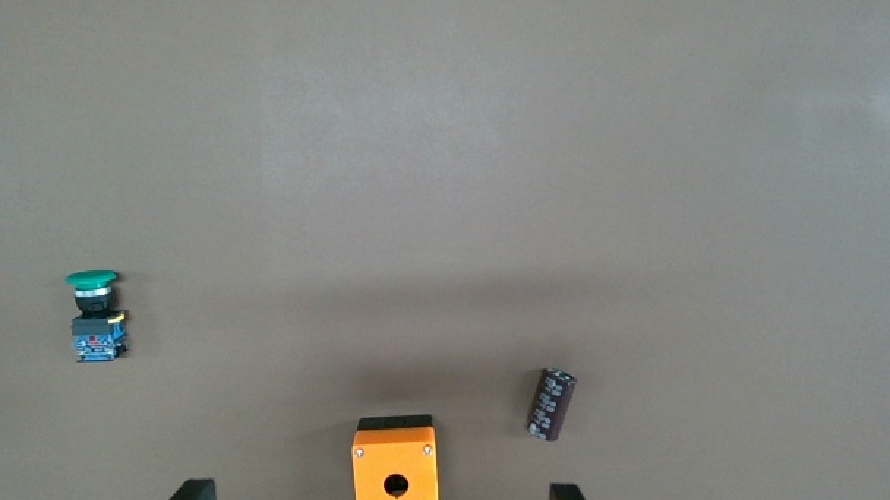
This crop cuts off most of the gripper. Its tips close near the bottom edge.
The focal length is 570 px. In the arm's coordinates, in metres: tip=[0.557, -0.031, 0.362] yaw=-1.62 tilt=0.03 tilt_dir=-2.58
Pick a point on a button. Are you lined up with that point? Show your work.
Button: pixel (95, 316)
Spot straight below the gripper: (403, 301)
Gap right in the picture ≈ -0.271 m
Gap up in the picture ≈ -0.004 m
Picture right, in the arm's axes = (cos(yaw), sin(yaw)) = (cos(-1.62), sin(-1.62)) = (-0.049, -0.999)
Picture up, in the arm's axes = (-sin(yaw), cos(yaw)) = (0.999, -0.049)
Move = gap right × picture right + gap up × picture up = -0.271 × (-0.049, -0.999) + (-0.004) × (0.999, -0.049) = (0.009, 0.271) m
New position = tip + move = (0.557, -0.031) + (0.009, 0.271) = (0.566, 0.240) m
Length of the move = √(0.009² + 0.271²) = 0.271 m
Lined up (within 0.02 m)? 0.271 ≥ 0.02, so no
